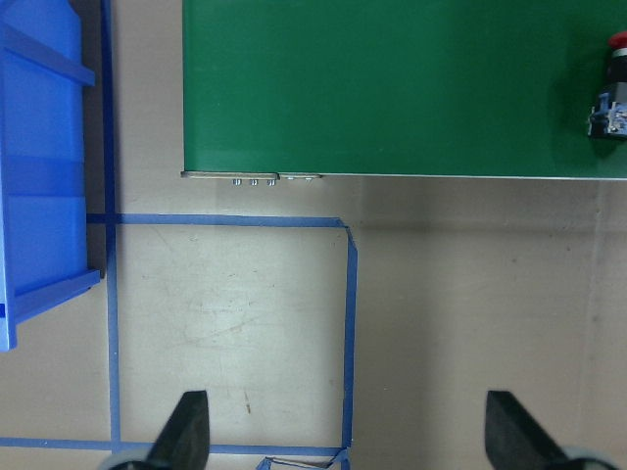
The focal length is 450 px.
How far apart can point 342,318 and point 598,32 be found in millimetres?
330

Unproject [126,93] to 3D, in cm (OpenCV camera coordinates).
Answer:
(-18.1, -13.7, 43.4)

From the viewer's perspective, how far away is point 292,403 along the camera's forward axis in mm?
466

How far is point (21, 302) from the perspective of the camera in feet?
1.10

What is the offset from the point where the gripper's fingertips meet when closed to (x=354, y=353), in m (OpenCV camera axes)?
(0.026, 0.061, 0.300)

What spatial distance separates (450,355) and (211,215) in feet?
0.91

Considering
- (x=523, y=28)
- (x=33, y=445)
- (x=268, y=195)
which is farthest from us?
(x=33, y=445)

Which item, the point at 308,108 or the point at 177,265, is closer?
the point at 308,108

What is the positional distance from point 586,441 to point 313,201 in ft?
1.23

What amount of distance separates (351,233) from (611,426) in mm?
337

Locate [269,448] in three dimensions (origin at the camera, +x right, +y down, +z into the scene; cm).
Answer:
(-4.8, 22.0, 47.1)

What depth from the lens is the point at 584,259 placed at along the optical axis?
0.45m

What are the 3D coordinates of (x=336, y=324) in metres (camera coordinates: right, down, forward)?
(0.021, 0.088, 0.457)

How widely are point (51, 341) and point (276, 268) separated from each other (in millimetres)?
242

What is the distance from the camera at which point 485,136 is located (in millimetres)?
368

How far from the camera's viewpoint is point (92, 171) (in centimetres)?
44.2

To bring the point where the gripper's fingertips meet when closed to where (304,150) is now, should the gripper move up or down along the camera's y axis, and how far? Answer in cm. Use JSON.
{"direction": "up", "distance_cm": 12.8}

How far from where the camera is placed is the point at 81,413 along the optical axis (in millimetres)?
469

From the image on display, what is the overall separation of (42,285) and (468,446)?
17.03 inches

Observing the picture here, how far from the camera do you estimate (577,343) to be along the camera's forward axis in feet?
1.50

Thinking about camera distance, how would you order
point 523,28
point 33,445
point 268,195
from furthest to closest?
point 33,445 > point 268,195 > point 523,28

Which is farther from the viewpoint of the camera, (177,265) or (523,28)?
(177,265)

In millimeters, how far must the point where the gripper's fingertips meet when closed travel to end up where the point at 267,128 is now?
259

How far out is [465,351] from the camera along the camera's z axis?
459mm

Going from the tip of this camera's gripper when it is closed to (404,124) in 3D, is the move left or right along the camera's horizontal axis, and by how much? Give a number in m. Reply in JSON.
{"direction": "right", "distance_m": 0.059}

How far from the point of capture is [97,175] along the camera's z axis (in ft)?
1.45
